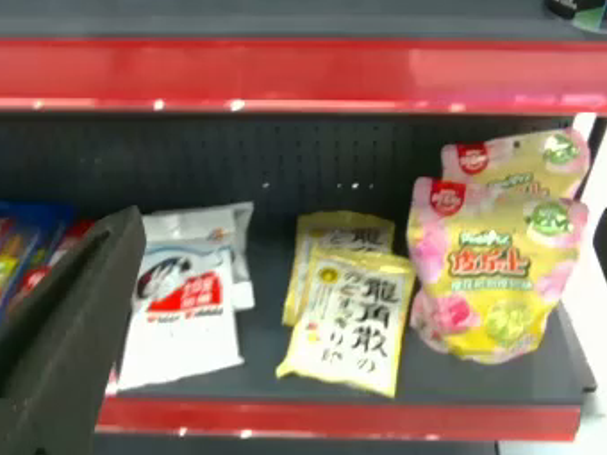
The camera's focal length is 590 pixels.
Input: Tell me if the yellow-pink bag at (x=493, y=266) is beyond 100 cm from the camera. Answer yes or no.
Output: no
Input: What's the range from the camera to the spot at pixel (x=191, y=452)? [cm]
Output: 100.1 cm
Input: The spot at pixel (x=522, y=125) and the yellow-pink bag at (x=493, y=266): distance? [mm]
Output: 211 mm
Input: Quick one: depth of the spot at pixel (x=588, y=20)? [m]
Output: 0.326 m
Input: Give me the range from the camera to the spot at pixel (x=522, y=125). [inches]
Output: 27.9 in
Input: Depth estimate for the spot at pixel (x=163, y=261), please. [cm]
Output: 71.7 cm
